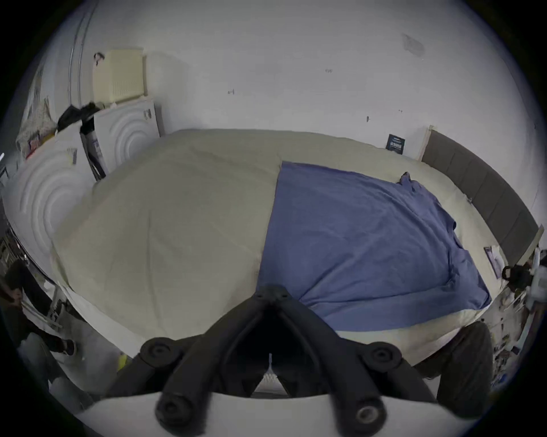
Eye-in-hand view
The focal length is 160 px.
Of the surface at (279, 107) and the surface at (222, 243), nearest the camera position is the surface at (222, 243).
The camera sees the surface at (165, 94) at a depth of 82.1 cm.
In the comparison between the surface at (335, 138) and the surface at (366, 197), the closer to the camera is the surface at (366, 197).
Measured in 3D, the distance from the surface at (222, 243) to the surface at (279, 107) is 103.1 cm.
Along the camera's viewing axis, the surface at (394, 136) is 92.5 cm out.
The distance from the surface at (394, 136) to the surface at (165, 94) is 182.2 cm.
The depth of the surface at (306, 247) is 26.0 cm.
